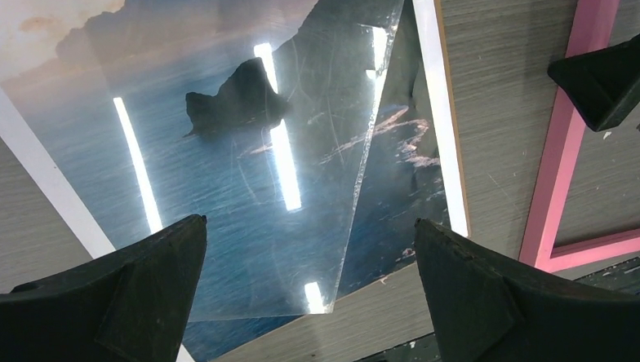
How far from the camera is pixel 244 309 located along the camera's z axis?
1.008 feet

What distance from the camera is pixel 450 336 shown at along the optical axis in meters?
0.110

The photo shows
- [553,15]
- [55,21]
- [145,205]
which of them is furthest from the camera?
[553,15]

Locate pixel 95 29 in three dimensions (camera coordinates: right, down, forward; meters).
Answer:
(-0.132, -0.089, 0.202)

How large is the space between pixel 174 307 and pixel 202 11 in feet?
0.592

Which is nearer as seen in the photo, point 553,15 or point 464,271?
point 464,271

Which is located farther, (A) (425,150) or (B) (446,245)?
(A) (425,150)

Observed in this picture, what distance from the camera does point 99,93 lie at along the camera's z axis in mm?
215

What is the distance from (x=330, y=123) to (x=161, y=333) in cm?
19.5

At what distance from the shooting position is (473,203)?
348 mm

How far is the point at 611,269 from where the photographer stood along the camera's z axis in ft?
1.519

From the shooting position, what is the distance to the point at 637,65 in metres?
0.241

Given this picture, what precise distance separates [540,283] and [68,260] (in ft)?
0.938

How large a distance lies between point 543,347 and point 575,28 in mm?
339

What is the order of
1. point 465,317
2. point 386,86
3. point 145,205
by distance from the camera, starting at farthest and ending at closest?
point 386,86, point 145,205, point 465,317

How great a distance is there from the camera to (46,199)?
0.228 metres

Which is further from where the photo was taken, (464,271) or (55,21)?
(55,21)

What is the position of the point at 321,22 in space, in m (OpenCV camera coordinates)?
(0.001, -0.109, 0.240)

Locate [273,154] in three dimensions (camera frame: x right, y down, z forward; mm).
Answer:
(-35, -20, 264)

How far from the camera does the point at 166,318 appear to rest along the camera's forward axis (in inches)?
4.27

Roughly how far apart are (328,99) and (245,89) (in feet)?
0.202

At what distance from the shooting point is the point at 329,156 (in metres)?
0.279

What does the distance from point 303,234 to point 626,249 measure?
0.409 m
